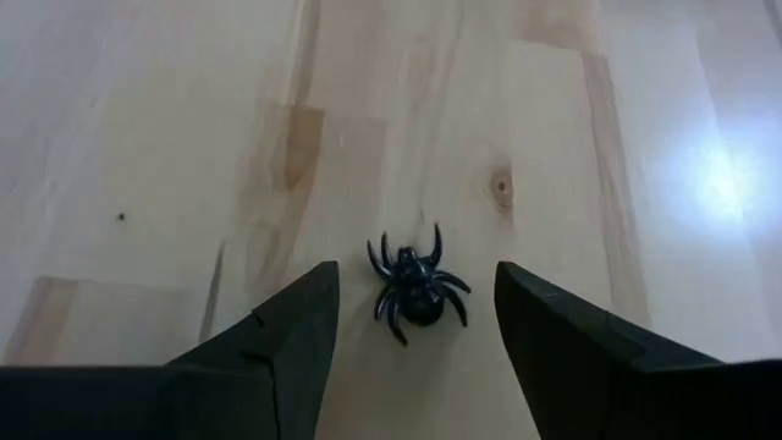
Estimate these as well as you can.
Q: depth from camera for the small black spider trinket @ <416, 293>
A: 4.4 inches
